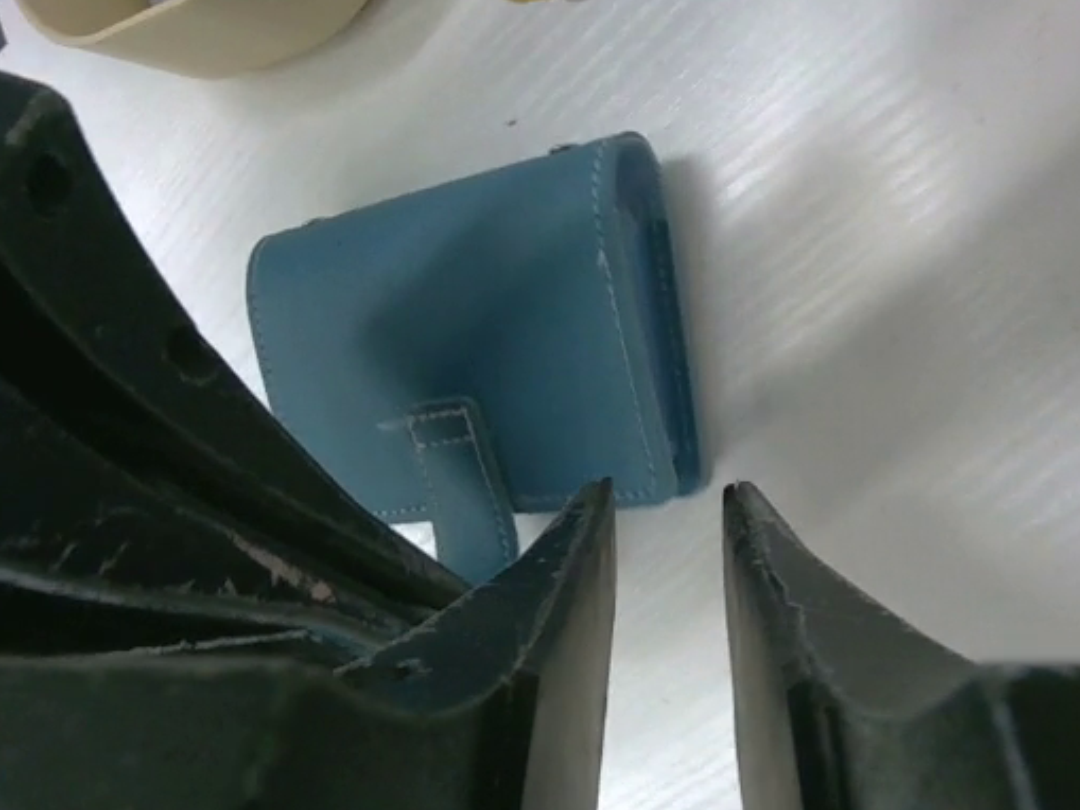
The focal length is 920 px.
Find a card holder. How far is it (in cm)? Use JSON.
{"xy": [465, 308], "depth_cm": 19.0}
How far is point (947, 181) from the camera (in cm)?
16.9
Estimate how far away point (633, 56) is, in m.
0.197
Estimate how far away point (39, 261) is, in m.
0.109
